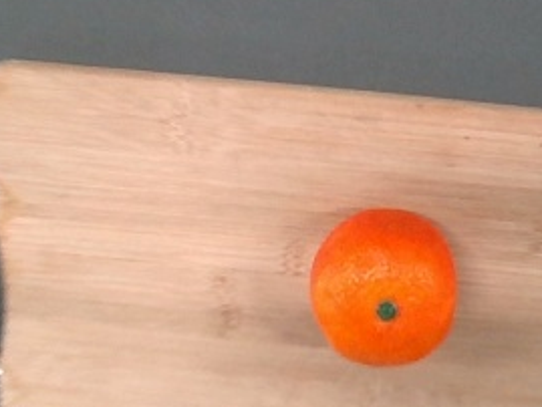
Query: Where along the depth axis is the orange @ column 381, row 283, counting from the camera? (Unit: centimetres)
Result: The orange @ column 381, row 283 appears at a camera distance of 32.5 cm.
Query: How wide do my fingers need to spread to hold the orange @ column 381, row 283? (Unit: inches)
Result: The width of the orange @ column 381, row 283 is 2.5 in.
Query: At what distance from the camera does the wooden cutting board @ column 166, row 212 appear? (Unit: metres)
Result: In camera coordinates, the wooden cutting board @ column 166, row 212 has a depth of 0.380 m.
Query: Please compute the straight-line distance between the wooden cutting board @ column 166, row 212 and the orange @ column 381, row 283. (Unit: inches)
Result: The vector from the wooden cutting board @ column 166, row 212 to the orange @ column 381, row 283 has a length of 4.7 in.
